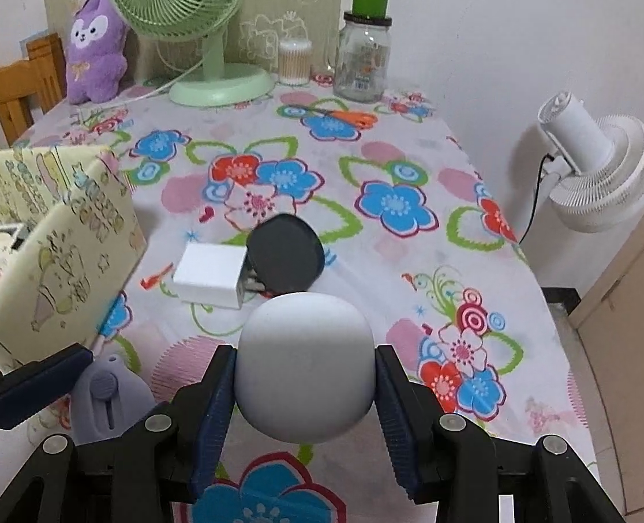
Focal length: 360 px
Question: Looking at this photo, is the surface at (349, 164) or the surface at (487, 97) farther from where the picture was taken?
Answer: The surface at (487, 97).

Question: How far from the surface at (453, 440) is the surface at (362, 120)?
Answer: 46.3cm.

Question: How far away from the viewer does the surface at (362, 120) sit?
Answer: 46.7cm.

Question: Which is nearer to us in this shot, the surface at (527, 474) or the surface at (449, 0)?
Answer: The surface at (527, 474).

